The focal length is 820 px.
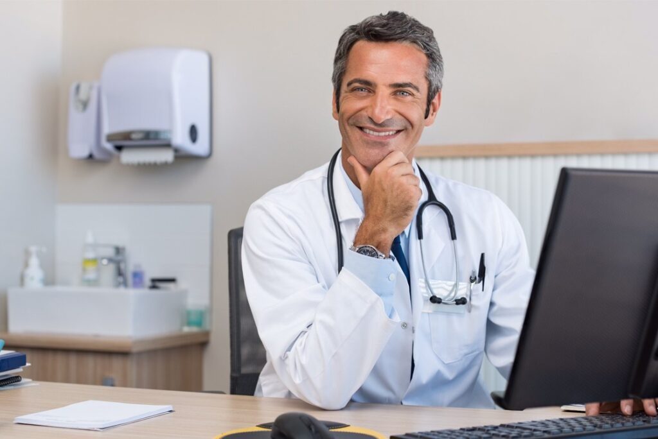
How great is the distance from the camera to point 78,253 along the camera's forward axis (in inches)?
134

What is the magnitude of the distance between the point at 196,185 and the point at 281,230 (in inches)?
66.2

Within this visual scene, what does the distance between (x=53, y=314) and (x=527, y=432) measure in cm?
236

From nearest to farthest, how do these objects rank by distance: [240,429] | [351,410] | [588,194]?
1. [588,194]
2. [240,429]
3. [351,410]

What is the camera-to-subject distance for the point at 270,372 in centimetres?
164

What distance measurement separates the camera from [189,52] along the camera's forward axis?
10.1ft

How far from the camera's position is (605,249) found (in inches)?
34.7

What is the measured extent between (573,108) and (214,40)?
139 cm

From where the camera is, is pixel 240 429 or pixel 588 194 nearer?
pixel 588 194

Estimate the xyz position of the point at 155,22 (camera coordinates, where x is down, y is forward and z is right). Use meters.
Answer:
(-0.79, 3.29, -0.69)

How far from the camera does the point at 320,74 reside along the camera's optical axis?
3.04m

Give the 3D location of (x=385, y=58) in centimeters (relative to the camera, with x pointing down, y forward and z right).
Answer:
(-34, 171, 12)

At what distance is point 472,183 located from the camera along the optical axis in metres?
2.73

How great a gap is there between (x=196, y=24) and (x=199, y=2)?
0.09 m

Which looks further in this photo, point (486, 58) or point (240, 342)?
point (486, 58)

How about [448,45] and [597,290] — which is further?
[448,45]

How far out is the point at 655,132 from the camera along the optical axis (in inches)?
104

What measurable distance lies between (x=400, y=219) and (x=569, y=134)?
1453 mm

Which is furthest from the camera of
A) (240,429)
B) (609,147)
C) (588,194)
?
(609,147)

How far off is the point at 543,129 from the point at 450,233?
3.92ft

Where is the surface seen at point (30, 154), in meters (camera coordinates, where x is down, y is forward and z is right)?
(-0.26, 3.29, -1.20)

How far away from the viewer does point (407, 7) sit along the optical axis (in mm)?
2918

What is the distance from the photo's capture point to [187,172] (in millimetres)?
3248
